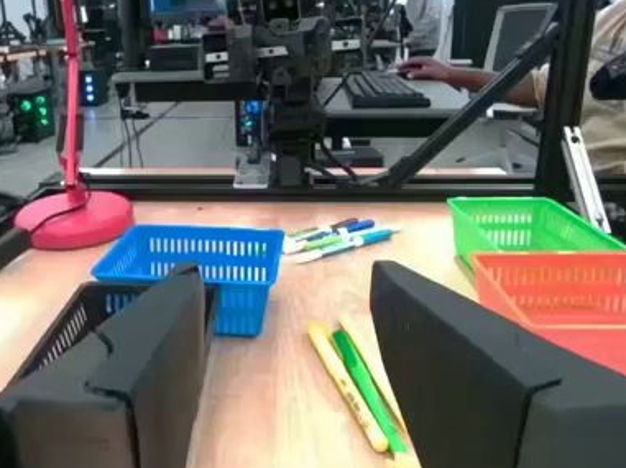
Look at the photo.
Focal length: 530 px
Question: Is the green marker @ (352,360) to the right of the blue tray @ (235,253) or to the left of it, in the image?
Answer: right

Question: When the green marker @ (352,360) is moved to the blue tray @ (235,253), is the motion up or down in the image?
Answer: up

